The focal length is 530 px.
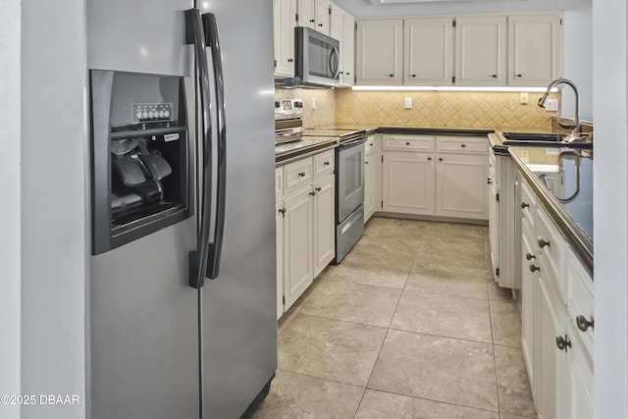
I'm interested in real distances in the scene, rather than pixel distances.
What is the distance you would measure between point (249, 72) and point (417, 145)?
3.71 meters

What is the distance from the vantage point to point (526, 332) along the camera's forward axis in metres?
2.06

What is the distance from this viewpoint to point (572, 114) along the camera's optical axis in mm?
4961

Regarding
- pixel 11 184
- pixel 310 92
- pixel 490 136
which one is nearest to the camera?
pixel 11 184

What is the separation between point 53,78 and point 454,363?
1.98m

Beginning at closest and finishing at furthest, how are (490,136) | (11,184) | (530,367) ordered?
1. (11,184)
2. (530,367)
3. (490,136)

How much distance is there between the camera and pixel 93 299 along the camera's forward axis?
3.48 ft

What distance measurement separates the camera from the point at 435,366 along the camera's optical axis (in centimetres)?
226

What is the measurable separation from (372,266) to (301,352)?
1.41 metres

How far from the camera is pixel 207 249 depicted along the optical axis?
142cm

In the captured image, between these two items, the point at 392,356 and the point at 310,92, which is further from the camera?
the point at 310,92

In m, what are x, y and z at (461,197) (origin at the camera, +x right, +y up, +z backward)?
(1.42, 0.11, -5.09)

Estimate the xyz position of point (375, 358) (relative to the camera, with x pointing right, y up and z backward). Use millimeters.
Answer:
(271, -659, -2336)

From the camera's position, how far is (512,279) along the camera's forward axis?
300cm

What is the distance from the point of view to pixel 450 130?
198 inches

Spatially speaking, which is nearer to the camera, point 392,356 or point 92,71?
point 92,71

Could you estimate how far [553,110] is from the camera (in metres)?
5.18

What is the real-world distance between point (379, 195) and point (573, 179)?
12.0 feet

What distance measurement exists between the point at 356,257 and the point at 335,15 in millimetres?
2092

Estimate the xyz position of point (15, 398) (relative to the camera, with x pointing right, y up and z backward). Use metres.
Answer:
(-0.44, -0.28, -0.78)

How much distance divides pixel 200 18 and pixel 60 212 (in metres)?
0.70

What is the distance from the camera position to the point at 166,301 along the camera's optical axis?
1.31 meters

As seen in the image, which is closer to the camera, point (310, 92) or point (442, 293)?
point (442, 293)
